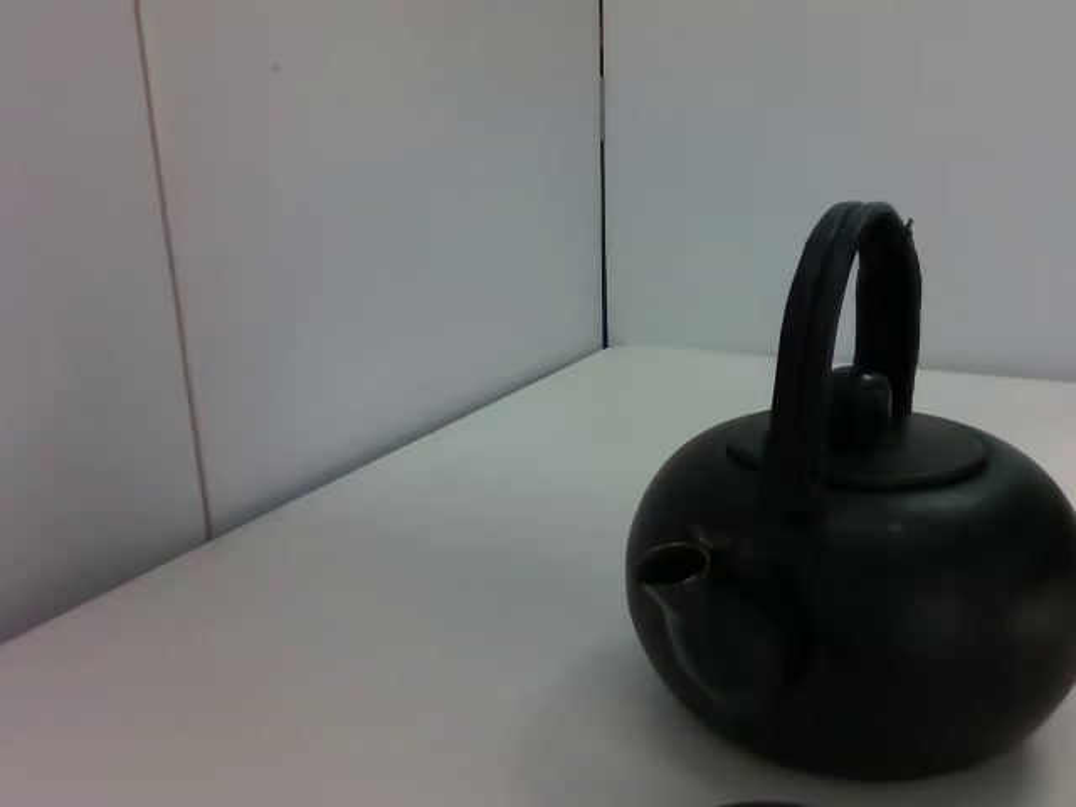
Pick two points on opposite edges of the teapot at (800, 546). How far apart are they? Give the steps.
True span ≈ 12.0 cm
Edges: (639, 639), (992, 437)
Span in pixels = √((992 − 639)² + (639 − 437)²) = 407 px
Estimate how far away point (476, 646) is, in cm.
37.9
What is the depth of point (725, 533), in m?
0.28
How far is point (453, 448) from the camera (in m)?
0.60
